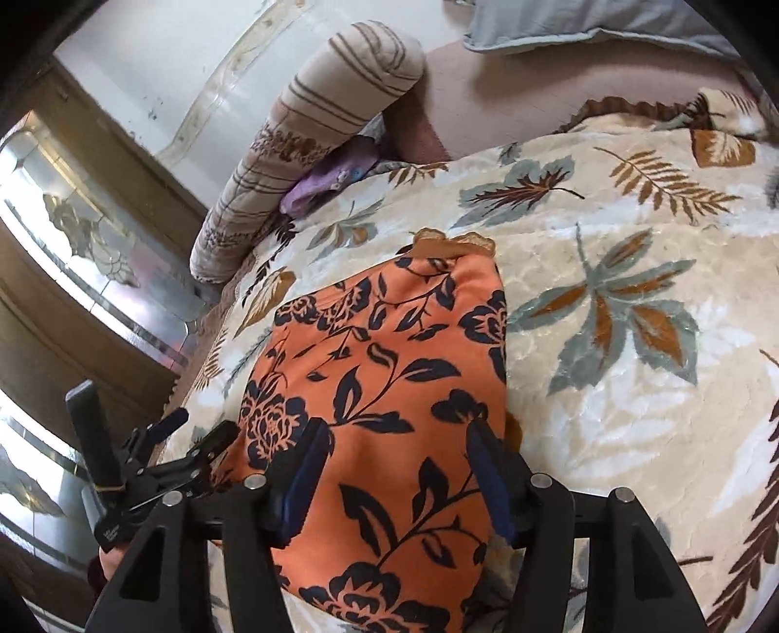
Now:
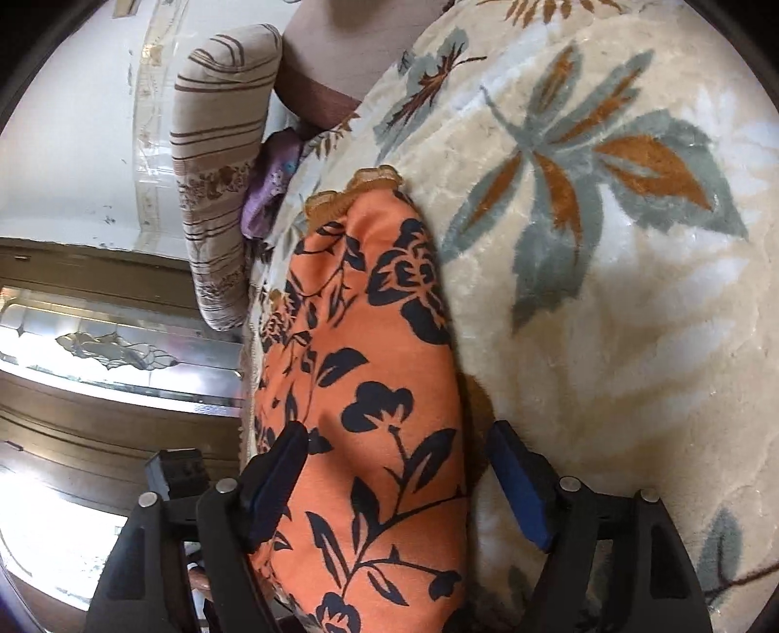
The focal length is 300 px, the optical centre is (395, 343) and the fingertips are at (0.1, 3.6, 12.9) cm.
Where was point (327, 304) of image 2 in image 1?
[400, 317]
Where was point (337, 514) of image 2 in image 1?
[395, 487]
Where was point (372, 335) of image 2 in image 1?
[465, 359]
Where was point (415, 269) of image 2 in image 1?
[500, 327]
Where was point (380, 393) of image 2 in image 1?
[467, 400]
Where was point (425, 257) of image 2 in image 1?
[504, 322]
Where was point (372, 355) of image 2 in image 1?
[465, 372]
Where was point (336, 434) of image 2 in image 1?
[422, 420]
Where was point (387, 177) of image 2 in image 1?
[489, 250]
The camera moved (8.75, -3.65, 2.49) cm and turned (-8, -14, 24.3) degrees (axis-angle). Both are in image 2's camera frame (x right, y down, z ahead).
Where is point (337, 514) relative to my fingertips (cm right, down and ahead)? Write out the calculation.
In image 1: (395, 487)
Lens distortion: too large to triangulate
Depth ≈ 11.8 cm
Right of the camera ≈ -2.6 cm
Down from the camera ≈ 7.8 cm
From the fingertips = (right, down, depth) - fingertips = (-2.6, 7.8, 11.8) - (0.1, 3.6, 12.9) = (-2.7, 4.2, -1.1) cm
Between the fingers? no
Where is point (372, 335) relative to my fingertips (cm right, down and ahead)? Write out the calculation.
In image 1: (465, 359)
Lens distortion: small
Without the rotation = (465, 359) rotated by (8, 14, -24.3) degrees = (539, 268)
Parallax in x = 539 - 372 = 167 px
Pixels from centre = 539 - 395 = 144 px
Depth = (focal length · move right - pixels from centre · move ahead) / parallax = (300 · 8.75 - 144 · 2.49) / 167 = (2625 - 358.56) / 167 = 2266.44 / 167 = 13.6 cm
Right of the camera = (x - centre x) · depth / focal length = (372 - 395) · 13.6 / 300 = -1.0 cm
Down from the camera = (y - centre y) · depth / focal length = (335 - 343) · 13.6 / 300 = -0.4 cm
From the fingertips = (right, down, depth) - fingertips = (-1.0, -0.4, 13.6) - (0.1, 3.6, 12.9) = (-1.1, -4.0, 0.7) cm
Between the fingers? no
